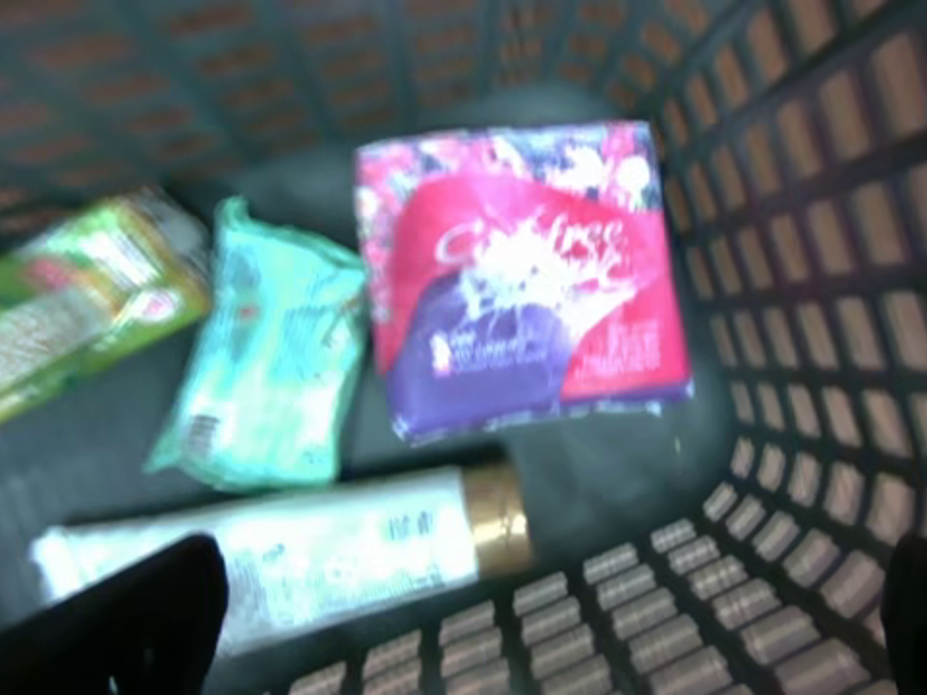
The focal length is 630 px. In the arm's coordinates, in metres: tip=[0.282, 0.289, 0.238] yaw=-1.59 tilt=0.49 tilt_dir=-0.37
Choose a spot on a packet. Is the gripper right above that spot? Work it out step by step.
Packet: at (252, 435)
Where the gripper would land: (468, 433)
Gap right in the picture: about -0.093 m
Gap up in the picture: about -0.005 m
Picture right, in the arm's axes = (cos(yaw), sin(yaw)) = (cos(-1.59), sin(-1.59)) = (-0.019, -1.000)
Picture up, in the arm's axes = (-sin(yaw), cos(yaw)) = (1.000, -0.019)
Move = gap right * picture right + gap up * picture up = -0.093 * (-0.019, -1.000) + (-0.005) * (1.000, -0.019) = (-0.003, 0.093) m
New position = tip + move = (0.282, 0.289) + (-0.003, 0.093) = (0.279, 0.382) m
Length of the move = sqrt((-0.003)^2 + 0.093^2) = 0.093 m
Lined up (within 0.02 m)? 0.093 >= 0.02, so no
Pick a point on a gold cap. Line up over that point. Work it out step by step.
Gold cap: at (491, 483)
Where the gripper would land: (468, 433)
Gap right in the picture: about 0.011 m
Gap up in the picture: about -0.025 m
Picture right, in the arm's axes = (cos(yaw), sin(yaw)) = (cos(-1.59), sin(-1.59)) = (-0.019, -1.000)
Picture up, in the arm's axes = (-sin(yaw), cos(yaw)) = (1.000, -0.019)
Move = gap right * picture right + gap up * picture up = 0.011 * (-0.019, -1.000) + (-0.025) * (1.000, -0.019) = (-0.025, -0.011) m
New position = tip + move = (0.282, 0.289) + (-0.025, -0.011) = (0.257, 0.278) m
Length of the move = sqrt((-0.025)^2 + (-0.011)^2) = 0.027 m
Lined up before moving (within 0.02 m)? 0.027 >= 0.02, so no
